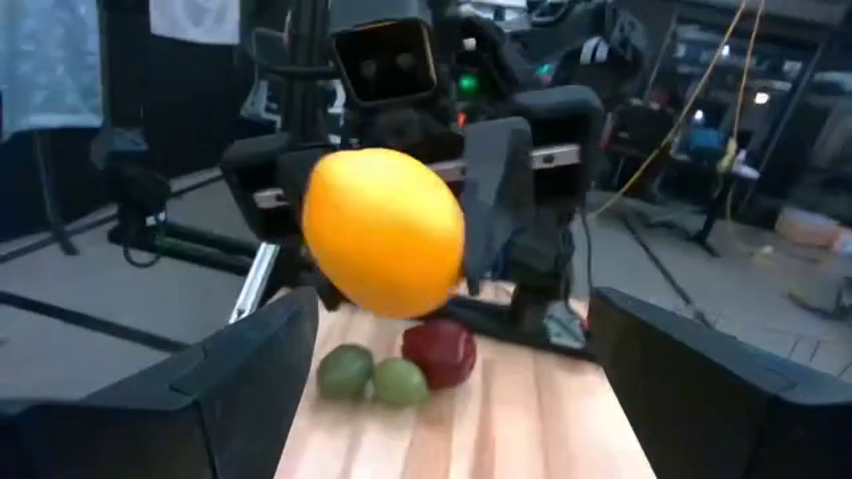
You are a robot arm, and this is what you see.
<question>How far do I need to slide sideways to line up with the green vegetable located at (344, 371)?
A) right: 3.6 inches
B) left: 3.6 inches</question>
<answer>B) left: 3.6 inches</answer>
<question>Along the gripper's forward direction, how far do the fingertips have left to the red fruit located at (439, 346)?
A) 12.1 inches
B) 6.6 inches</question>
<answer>A) 12.1 inches</answer>
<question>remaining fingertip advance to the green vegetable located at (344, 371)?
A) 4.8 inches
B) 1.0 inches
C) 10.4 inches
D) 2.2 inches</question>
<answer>C) 10.4 inches</answer>
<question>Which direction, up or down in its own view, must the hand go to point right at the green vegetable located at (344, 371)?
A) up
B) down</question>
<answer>B) down</answer>
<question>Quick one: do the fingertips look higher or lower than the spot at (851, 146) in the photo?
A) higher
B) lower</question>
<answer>B) lower</answer>
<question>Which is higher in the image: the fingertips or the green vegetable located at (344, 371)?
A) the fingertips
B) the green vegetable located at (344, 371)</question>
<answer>A) the fingertips</answer>
